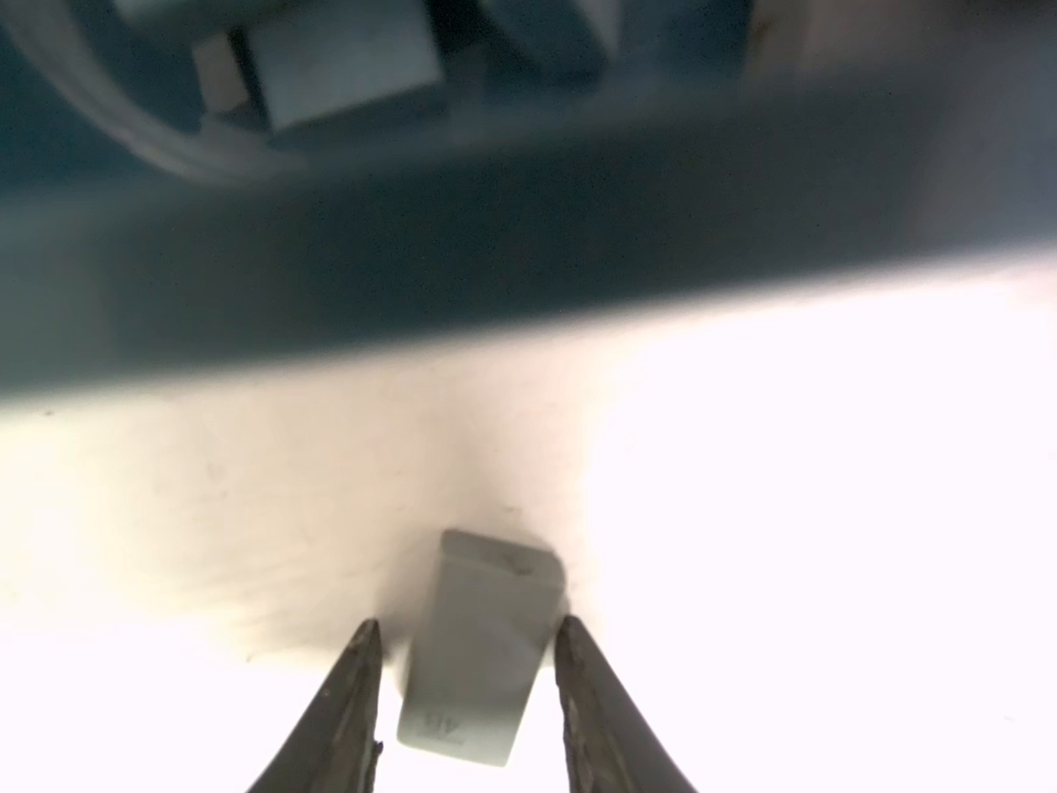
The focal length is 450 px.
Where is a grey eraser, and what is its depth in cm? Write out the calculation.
Location: (479, 642)
Edge pixels: (450, 755), (511, 543)
Apparent size = sqrt((511 - 450)^2 + (755 - 543)^2) = 221 px
Physical size ≈ 4.3 cm
Depth = focal length * physical size / apparent size = 450 * 4.3 / 221 = 8.8 cm
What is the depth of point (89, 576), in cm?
9.0
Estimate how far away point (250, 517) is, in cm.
8.5
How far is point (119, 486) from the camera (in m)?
0.084
